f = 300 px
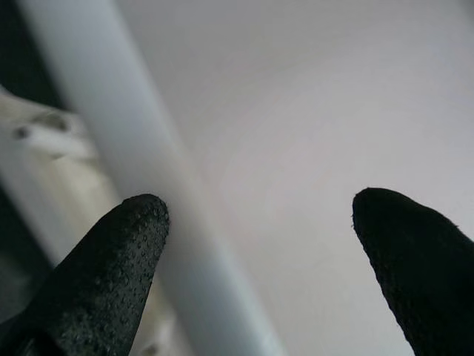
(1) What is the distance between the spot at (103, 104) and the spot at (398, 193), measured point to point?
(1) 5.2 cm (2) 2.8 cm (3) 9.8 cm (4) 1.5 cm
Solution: (3) 9.8 cm
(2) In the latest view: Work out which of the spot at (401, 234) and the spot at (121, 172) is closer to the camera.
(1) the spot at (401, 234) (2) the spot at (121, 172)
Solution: (1) the spot at (401, 234)
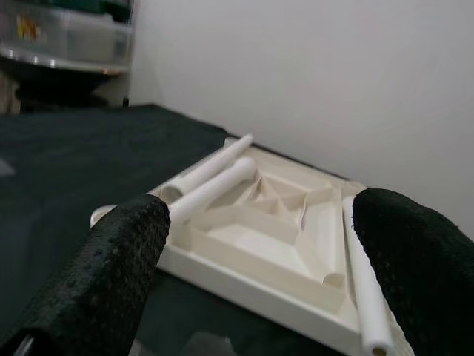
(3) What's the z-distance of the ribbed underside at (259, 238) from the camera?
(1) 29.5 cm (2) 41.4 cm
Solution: (2) 41.4 cm
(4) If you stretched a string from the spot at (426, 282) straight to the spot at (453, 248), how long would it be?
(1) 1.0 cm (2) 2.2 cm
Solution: (1) 1.0 cm
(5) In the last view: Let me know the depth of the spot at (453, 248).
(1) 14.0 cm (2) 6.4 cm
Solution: (2) 6.4 cm
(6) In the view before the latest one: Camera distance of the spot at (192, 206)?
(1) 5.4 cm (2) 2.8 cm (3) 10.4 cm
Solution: (3) 10.4 cm
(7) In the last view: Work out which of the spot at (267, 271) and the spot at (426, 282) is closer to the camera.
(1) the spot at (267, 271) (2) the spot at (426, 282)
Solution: (2) the spot at (426, 282)
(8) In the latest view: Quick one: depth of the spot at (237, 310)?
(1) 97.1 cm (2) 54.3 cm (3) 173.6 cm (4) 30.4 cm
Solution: (4) 30.4 cm
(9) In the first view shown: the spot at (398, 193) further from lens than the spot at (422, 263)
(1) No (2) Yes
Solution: (2) Yes
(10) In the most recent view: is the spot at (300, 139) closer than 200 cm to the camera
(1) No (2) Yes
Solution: (2) Yes
